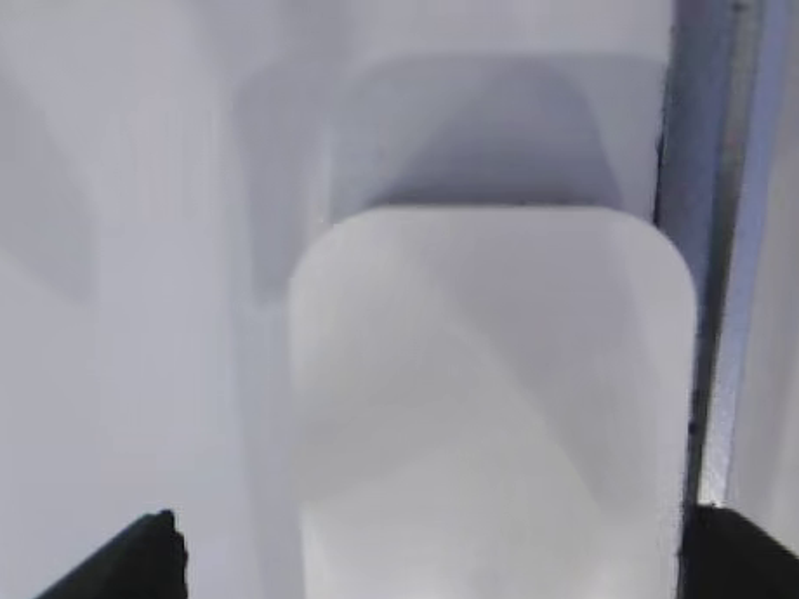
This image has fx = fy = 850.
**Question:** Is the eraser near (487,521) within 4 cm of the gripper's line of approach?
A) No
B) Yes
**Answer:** B)

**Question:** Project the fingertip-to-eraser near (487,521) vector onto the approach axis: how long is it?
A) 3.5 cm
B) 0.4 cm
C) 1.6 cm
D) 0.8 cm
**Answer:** A)

